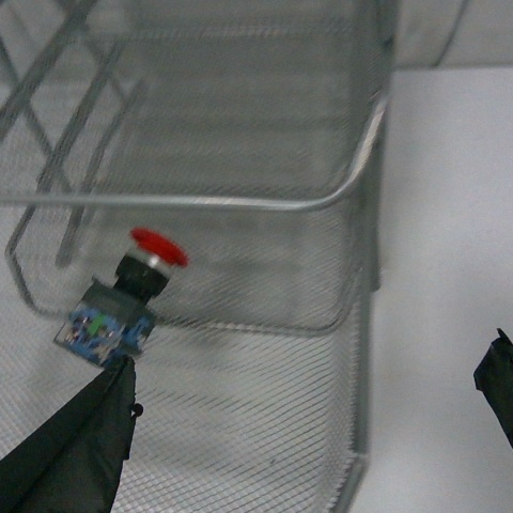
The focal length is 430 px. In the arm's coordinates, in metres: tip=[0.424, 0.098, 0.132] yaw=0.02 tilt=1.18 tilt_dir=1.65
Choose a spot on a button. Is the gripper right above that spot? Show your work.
Button: at (123, 300)
Where the gripper would land: (308, 500)
Error right in the picture ≈ -0.092 m
Error up in the picture ≈ 0.080 m
Picture right, in the arm's axes = (cos(yaw), sin(yaw)) = (cos(0.02), sin(0.02)) = (1.000, 0.020)
Picture up, in the arm's axes = (-sin(yaw), cos(yaw)) = (-0.020, 1.000)
Move = error right × picture right + error up × picture up = -0.092 × (1.000, 0.020) + 0.080 × (-0.020, 1.000) = (-0.094, 0.078) m
Target = tip + move = (0.424, 0.098) + (-0.094, 0.078) = (0.330, 0.176) m
Distance to move = √((-0.094)² + 0.078²) = 0.122 m
Lined up (within 0.02 m)? 0.122 ≥ 0.02, so no
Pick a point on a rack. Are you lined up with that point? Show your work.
Rack: at (235, 203)
Where the gripper would land: (308, 500)
Error right in the picture ≈ -0.025 m
Error up in the picture ≈ 0.103 m
Picture right, in the arm's axes = (cos(yaw), sin(yaw)) = (cos(0.02), sin(0.02)) = (1.000, 0.020)
Picture up, in the arm's axes = (-sin(yaw), cos(yaw)) = (-0.020, 1.000)
Move = error right × picture right + error up × picture up = -0.025 × (1.000, 0.020) + 0.103 × (-0.020, 1.000) = (-0.027, 0.102) m
Target = tip + move = (0.424, 0.098) + (-0.027, 0.102) = (0.397, 0.200) m
Distance to move = √((-0.027)² + 0.102²) = 0.106 m
Lined up (within 0.02 m)? 0.106 ≥ 0.02, so no
